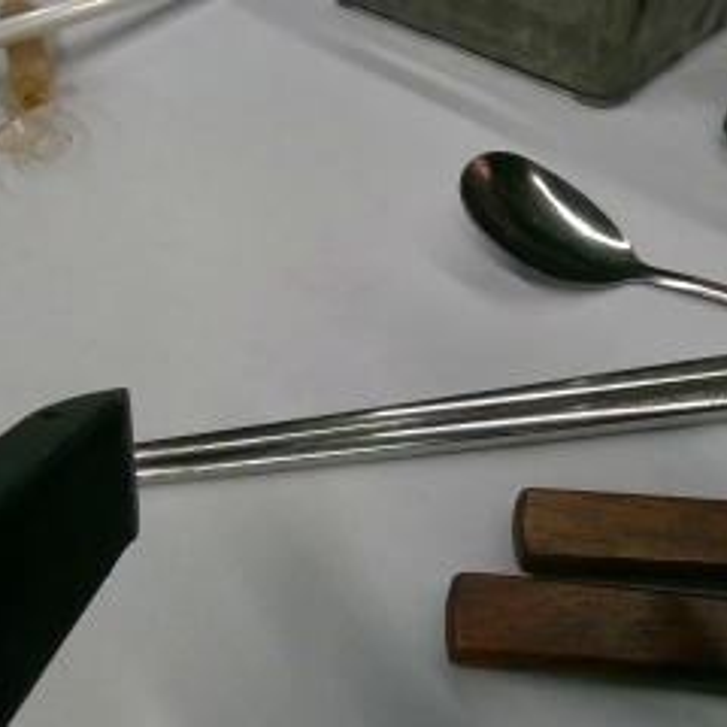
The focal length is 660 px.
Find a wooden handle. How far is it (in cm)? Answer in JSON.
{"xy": [707, 643], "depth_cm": 10.5}
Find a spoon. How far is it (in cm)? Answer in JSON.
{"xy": [537, 219], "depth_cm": 16.7}
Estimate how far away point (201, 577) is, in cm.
13.5
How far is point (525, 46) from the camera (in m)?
0.223
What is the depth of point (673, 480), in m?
0.133
